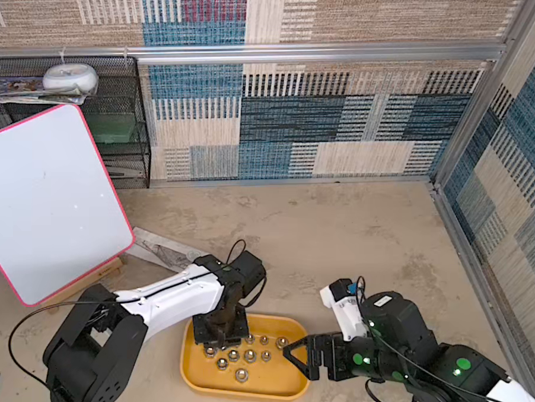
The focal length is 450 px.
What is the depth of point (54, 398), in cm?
55.6
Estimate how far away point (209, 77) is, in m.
1.026
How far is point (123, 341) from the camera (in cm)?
50.9
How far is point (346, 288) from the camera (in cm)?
69.3
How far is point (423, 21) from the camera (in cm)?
92.7
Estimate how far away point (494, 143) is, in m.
1.039
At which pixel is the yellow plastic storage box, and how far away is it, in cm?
(256, 367), 90.5 cm
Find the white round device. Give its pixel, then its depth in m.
(82, 79), 0.895 m
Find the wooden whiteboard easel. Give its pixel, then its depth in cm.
(117, 265), 100.7 cm
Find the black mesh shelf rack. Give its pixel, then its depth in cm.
(7, 97), 80.7 cm
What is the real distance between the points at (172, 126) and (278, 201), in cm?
34.0
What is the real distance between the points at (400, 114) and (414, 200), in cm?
23.7
